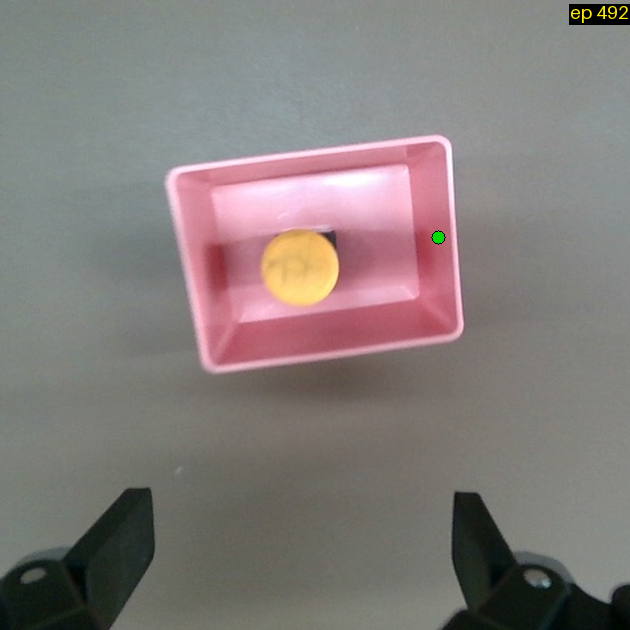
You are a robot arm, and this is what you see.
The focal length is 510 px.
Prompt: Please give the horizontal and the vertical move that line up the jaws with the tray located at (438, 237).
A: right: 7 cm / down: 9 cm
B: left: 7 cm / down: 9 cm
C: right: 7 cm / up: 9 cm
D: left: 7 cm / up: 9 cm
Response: C

